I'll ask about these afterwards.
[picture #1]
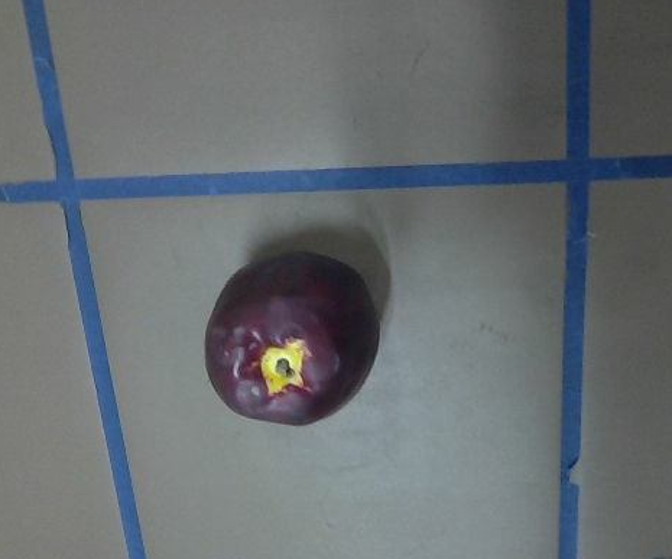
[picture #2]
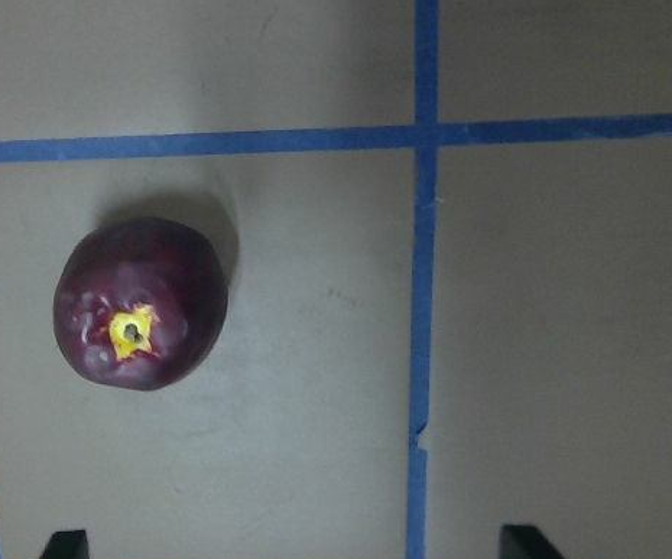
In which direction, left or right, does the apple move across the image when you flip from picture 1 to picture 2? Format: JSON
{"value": "left"}
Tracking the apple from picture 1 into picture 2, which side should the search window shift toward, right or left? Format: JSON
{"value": "left"}
